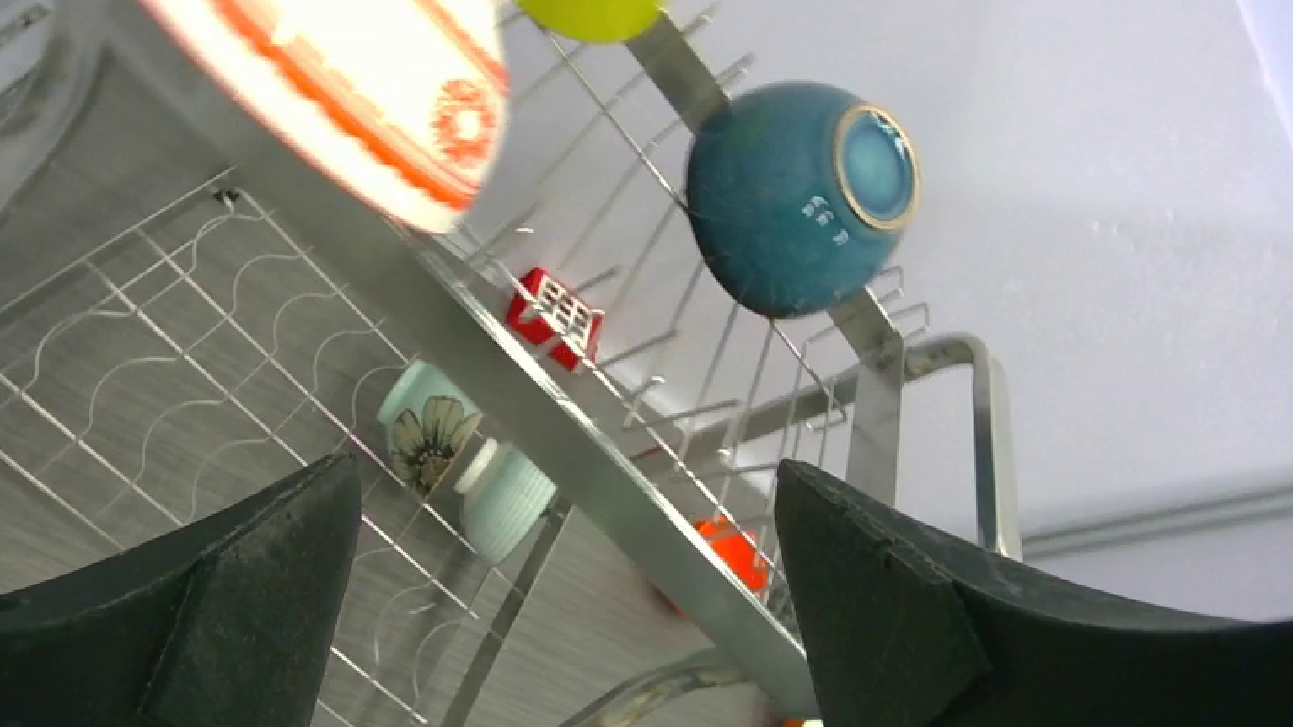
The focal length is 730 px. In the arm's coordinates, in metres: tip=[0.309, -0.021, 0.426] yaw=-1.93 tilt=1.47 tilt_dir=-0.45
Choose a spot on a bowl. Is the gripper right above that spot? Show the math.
Bowl: at (803, 174)
Going straight down, the gripper lands at: (90, 699)
Gap right in the image ≈ 0.138 m
Gap up in the image ≈ 0.188 m
Image right, in the arm's axes = (cos(yaw), sin(yaw)) = (cos(-1.93), sin(-1.93)) = (-0.352, -0.936)
Image up, in the arm's axes = (-sin(yaw), cos(yaw)) = (0.936, -0.352)
Move = gap right × image right + gap up × image up = 0.138 × (-0.352, -0.936) + 0.188 × (0.936, -0.352) = (0.127, -0.195) m
Target = tip + move = (0.309, -0.021) + (0.127, -0.195) = (0.436, -0.216) m
Distance to move = √(0.127² + (-0.195)²) = 0.233 m
Lined up (within 0.02 m)? 0.233 ≥ 0.02, so no
